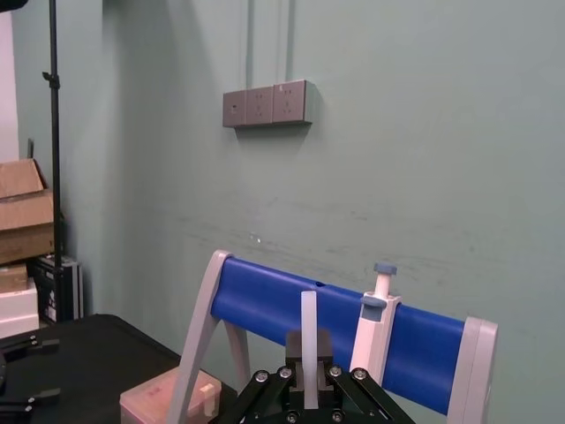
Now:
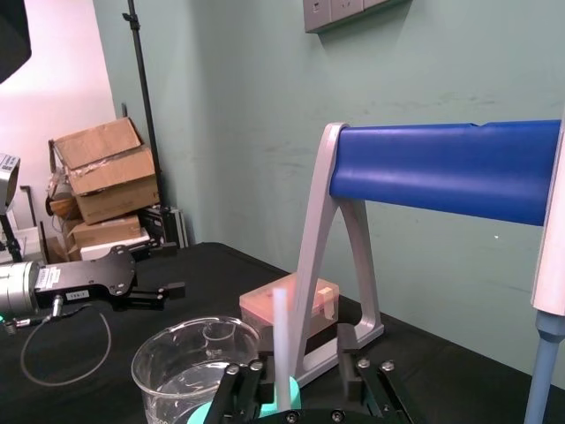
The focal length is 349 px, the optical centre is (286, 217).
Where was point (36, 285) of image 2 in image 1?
out of view
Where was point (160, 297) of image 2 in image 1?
[28, 408]
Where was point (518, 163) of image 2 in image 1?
[341, 323]
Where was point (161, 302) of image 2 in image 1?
[28, 413]
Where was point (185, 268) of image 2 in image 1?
[71, 347]
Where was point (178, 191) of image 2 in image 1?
[80, 242]
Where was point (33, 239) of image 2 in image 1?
out of view
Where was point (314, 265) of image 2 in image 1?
[191, 378]
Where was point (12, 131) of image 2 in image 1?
out of view
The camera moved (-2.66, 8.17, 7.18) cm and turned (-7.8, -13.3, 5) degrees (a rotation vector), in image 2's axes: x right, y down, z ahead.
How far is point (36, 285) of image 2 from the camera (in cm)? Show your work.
In image 1: out of view, so can't triangulate
Depth by eye ~ 35.9 cm
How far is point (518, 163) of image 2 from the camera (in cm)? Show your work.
In image 1: (341, 323)
Lens distortion: small
With the camera's turn undone = (341, 323) rotated by (7.8, 13.3, -5) degrees = (433, 269)
Parallax in y = 269 - 163 = 106 px
Pixels from centre = 269 - 217 = 52 px
Depth = (focal length * move down - pixels from centre * move ahead) / parallax = (349 * 8.17 - 52 * 7.18) / 106 = (2851.33 - 373.36) / 106 = 2477.97 / 106 = 23.4 cm
